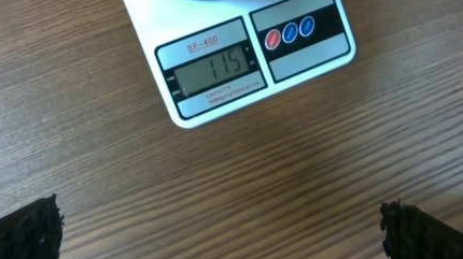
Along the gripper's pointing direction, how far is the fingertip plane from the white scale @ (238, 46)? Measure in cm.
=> 17.2 centimetres from the fingertips.
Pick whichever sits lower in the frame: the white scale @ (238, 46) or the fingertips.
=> In the frame, the fingertips appear lower than the white scale @ (238, 46).
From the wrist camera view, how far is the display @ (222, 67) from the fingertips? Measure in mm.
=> Distance is 166 millimetres.
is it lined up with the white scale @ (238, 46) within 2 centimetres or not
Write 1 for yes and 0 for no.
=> 1
